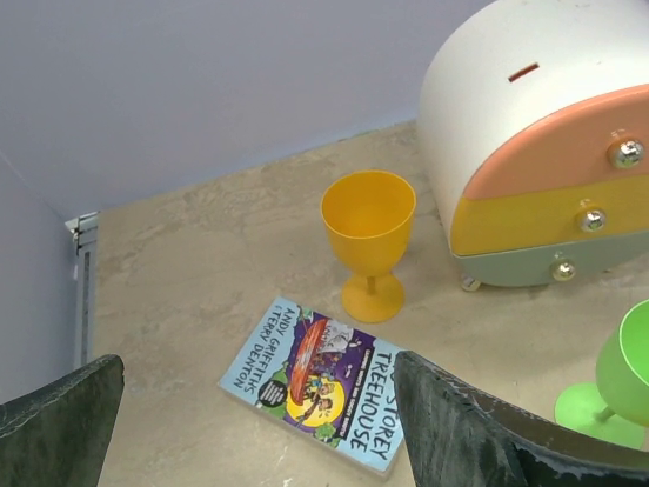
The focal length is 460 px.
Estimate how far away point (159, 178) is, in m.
0.71
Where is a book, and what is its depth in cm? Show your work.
Pixel: (314, 373)
Edge pixels: (301, 433), (354, 329)
Span in pixels = sqrt((354 - 301)**2 + (433 - 329)**2) = 117 px
Physical span ~ 12.8 cm
Depth = focal length * physical span / span in pixels = 460 * 12.8 / 117 = 50.3 cm
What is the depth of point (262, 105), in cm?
65.1
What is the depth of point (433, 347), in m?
0.51
